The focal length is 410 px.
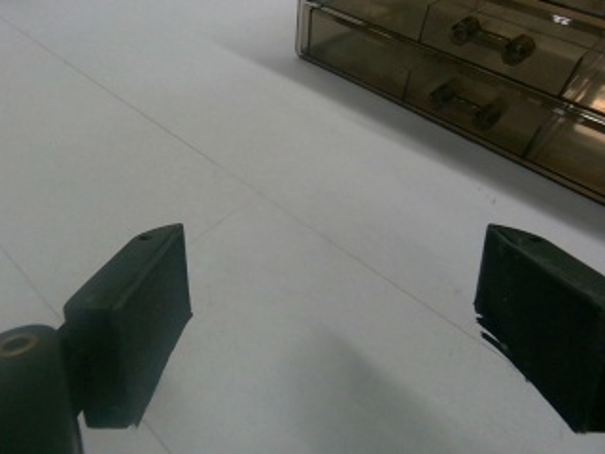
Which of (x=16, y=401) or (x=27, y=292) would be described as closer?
(x=16, y=401)

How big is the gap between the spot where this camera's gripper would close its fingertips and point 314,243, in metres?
0.056

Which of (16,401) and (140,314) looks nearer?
(16,401)

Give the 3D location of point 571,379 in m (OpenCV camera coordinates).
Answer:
(0.047, 0.026, 0.071)

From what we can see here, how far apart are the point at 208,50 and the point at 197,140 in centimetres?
9.8

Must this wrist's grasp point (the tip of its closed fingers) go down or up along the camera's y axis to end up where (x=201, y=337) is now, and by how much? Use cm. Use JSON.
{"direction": "down", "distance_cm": 3.1}

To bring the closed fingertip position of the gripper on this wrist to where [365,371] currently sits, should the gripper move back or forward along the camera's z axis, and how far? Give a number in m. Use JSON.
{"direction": "forward", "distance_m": 0.022}

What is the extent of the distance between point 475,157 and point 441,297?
3.54 inches

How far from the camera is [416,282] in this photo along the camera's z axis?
0.158m

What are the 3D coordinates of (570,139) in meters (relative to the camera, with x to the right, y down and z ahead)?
(0.120, -0.040, 0.186)

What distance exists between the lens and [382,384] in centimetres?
13.2

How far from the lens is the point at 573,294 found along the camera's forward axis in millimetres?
71

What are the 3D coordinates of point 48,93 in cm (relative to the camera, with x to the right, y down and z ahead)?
(-14.6, -7.6, 23.1)

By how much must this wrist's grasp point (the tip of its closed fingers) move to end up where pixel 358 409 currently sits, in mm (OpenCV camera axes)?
(10, 50, 14)

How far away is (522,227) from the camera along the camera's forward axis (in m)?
0.179

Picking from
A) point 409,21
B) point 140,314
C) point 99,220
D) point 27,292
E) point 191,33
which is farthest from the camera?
point 191,33

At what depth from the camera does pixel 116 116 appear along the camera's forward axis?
22.0 cm

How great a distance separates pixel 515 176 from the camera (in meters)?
0.201

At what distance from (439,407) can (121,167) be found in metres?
0.167

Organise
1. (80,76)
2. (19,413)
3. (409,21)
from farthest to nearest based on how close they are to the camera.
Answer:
(80,76)
(409,21)
(19,413)

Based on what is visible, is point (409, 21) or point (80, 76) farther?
point (80, 76)

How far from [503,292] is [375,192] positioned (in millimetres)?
107

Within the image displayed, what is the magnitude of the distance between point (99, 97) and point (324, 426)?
0.210m

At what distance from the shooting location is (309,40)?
25.6cm

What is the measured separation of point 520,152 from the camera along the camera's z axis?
203 mm

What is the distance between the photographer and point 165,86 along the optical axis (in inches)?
9.50

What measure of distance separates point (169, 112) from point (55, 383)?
0.195 m
